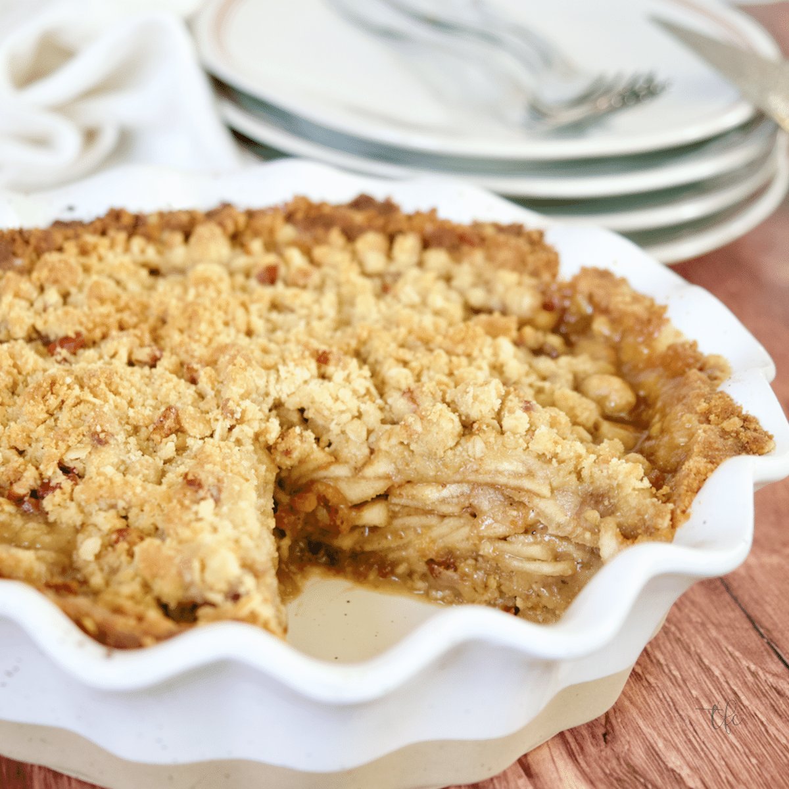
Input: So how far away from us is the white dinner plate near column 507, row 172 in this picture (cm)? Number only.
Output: 48.6
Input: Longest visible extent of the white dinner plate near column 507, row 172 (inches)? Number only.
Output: 7.9
